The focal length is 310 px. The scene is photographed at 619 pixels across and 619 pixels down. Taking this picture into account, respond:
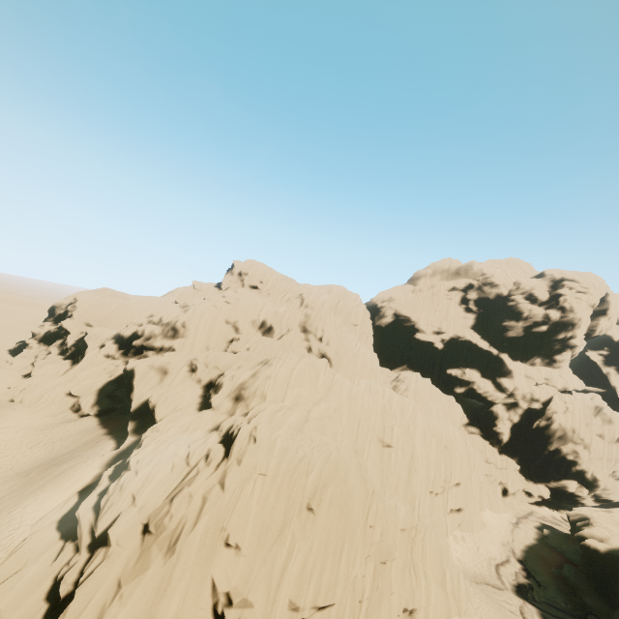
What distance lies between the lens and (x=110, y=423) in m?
32.0

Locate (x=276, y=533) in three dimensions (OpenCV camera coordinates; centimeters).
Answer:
(-159, 1066, 1473)

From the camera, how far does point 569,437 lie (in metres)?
45.4

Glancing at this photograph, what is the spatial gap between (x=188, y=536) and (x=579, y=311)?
61.9 meters

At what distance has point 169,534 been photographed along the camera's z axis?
14.1m

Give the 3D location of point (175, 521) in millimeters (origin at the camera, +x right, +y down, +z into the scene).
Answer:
(-6279, 9951, 14508)

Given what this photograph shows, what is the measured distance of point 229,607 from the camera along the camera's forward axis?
42.4 ft

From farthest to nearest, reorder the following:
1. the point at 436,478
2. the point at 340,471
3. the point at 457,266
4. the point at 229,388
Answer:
the point at 457,266 > the point at 436,478 > the point at 229,388 > the point at 340,471

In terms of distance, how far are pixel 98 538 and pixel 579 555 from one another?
43933 mm

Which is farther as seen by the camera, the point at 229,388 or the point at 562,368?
the point at 562,368

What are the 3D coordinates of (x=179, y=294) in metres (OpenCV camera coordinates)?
(-22.54, -2.60, 53.62)

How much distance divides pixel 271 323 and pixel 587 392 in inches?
2448

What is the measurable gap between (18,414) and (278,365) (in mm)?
28545

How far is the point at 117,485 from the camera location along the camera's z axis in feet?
56.7

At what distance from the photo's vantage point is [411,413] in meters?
34.8

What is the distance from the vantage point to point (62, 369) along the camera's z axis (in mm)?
43375

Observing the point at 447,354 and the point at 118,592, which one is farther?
the point at 447,354

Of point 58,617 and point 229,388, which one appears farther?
point 229,388

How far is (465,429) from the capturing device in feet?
163

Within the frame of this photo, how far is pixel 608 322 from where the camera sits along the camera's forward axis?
54.5 metres

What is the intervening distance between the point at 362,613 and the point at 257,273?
47.8 m

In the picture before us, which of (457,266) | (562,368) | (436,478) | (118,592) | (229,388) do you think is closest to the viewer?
(118,592)

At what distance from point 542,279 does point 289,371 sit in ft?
192
